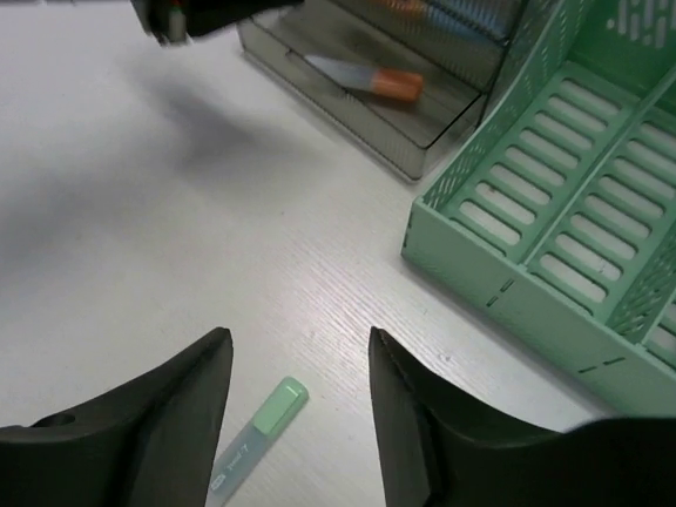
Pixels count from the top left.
Query: does the pale green marker at (284, 404) fall within 470 mm of gripper tips
Return a boolean.
Result: true
Query: How far is it from the fingertips to the translucent white marker-like tube at (398, 85)? Give it in mm. Leave out the unit.
Result: 346
